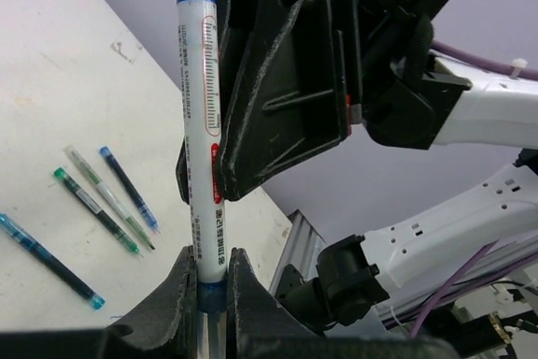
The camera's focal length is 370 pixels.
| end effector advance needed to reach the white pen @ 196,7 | 2.5 cm |
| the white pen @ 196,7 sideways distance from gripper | 0.5 cm left |
